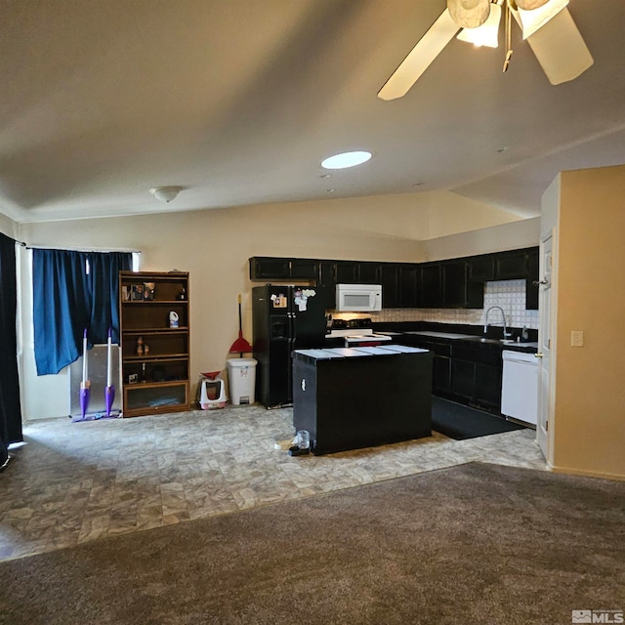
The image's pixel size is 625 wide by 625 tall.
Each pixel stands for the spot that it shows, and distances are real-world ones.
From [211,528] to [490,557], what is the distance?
1.60 metres

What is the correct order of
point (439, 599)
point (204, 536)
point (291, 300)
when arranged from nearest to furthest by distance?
point (439, 599), point (204, 536), point (291, 300)

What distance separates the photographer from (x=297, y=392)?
13.2 ft

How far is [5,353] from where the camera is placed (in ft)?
11.7

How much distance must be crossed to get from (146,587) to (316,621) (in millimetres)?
842

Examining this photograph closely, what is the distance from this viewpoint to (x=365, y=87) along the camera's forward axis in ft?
6.84

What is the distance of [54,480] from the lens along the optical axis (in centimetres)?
306

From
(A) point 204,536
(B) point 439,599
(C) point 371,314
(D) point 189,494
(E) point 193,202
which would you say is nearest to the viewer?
(B) point 439,599

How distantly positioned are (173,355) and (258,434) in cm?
168

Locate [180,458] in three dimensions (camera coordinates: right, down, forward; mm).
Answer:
(-1165, 1285, 3529)

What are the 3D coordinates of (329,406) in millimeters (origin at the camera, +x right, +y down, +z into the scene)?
(153, 843, 3586)

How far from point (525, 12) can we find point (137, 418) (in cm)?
496

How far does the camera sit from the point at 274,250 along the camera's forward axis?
5.85 metres

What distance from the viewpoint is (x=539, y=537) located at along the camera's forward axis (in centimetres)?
235

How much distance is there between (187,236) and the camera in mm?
5375

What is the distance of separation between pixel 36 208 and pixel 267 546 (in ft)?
11.6

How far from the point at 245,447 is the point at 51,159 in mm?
2752

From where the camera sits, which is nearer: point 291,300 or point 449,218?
point 291,300

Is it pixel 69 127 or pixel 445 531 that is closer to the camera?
pixel 69 127

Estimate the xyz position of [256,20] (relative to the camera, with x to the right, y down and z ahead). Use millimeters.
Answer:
(-189, -981, 1349)

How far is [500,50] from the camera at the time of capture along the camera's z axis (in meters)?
1.96

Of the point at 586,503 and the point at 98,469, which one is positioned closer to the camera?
the point at 586,503

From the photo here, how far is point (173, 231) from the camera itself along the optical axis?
17.4 feet
